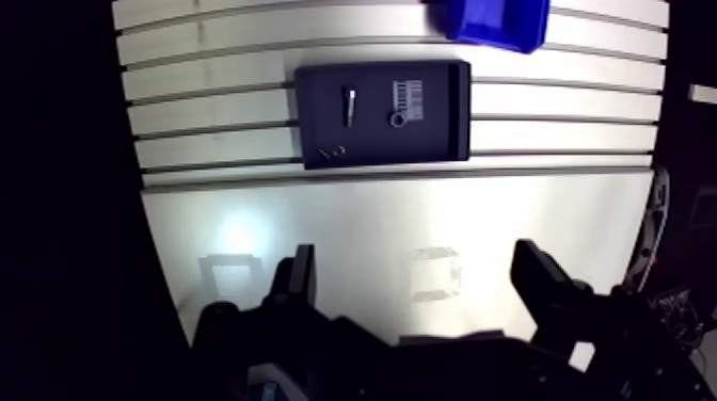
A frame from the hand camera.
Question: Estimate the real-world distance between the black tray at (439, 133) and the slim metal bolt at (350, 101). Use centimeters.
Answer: 12 cm

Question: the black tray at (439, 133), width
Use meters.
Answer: 0.13 m

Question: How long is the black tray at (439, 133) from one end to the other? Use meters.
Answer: 0.21 m

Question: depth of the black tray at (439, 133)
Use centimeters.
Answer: 51 cm

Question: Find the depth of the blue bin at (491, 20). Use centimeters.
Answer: 45 cm

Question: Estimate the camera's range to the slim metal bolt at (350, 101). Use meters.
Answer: 0.49 m

